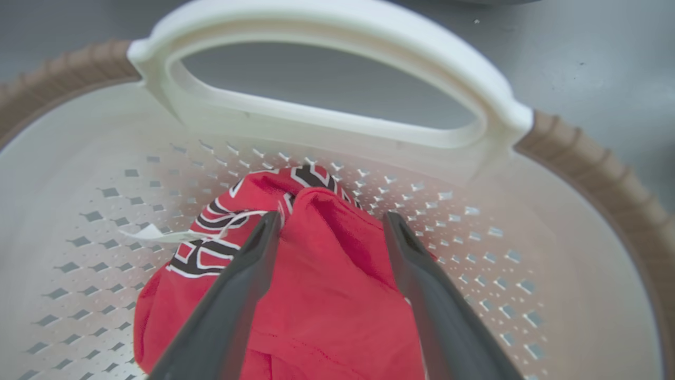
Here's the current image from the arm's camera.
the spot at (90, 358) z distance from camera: 15.5 centimetres
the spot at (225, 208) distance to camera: 14.6 centimetres
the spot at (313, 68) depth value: 21.1 centimetres
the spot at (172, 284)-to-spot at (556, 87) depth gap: 7.7 centimetres
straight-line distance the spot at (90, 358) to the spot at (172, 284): 7.1 centimetres
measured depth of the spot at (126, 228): 15.2 centimetres
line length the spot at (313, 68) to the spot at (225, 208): 13.8 centimetres
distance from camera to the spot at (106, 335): 16.4 centimetres
